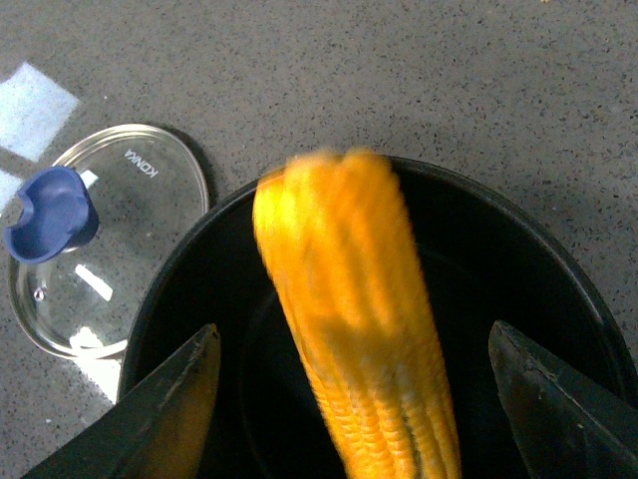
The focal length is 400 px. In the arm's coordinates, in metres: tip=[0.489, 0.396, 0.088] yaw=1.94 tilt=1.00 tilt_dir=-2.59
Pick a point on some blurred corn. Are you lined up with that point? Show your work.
Blurred corn: pixel (360, 338)
Going straight down, the gripper lands at: (367, 353)
Gap right in the picture ≈ -0.002 m
Gap up in the picture ≈ 0.004 m
Picture right, in the arm's axes = (cos(yaw), sin(yaw)) = (cos(1.94), sin(1.94)) = (-0.361, 0.933)
Picture up, in the arm's axes = (-sin(yaw), cos(yaw)) = (-0.933, -0.361)
Move = gap right × picture right + gap up × picture up = -0.002 × (-0.361, 0.933) + 0.004 × (-0.933, -0.361) = (-0.003, -0.003) m
New position = tip + move = (0.489, 0.396) + (-0.003, -0.003) = (0.486, 0.393) m
Distance to move = √((-0.003)² + (-0.003)²) = 0.004 m
Lined up (within 0.02 m)? 0.004 < 0.02, so yes
